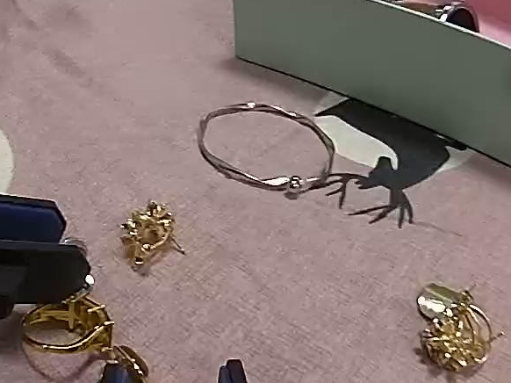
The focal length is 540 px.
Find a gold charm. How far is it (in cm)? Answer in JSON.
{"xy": [145, 231], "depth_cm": 16.4}
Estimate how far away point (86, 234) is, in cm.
16.9
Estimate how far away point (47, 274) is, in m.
0.13
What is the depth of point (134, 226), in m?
0.17
